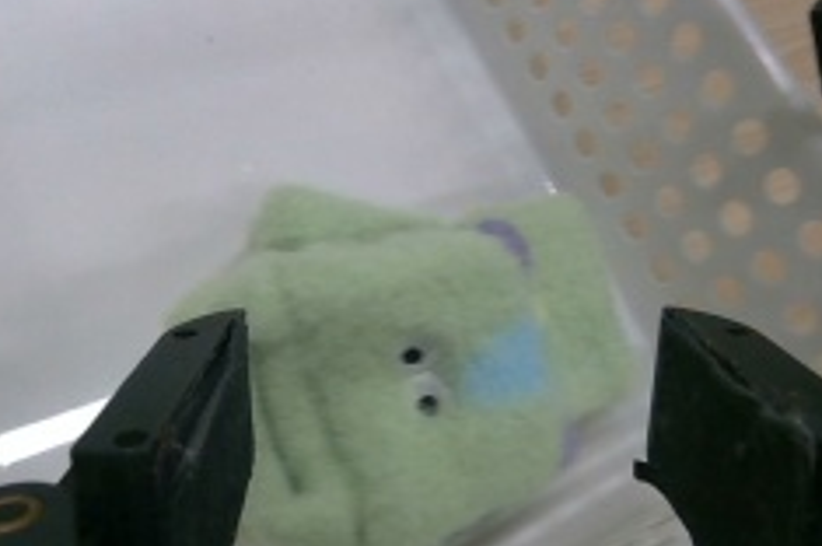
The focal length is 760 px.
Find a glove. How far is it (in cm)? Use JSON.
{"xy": [355, 309], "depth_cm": 14.8}
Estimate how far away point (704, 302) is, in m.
0.22
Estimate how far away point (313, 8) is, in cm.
24.9
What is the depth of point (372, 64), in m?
0.25
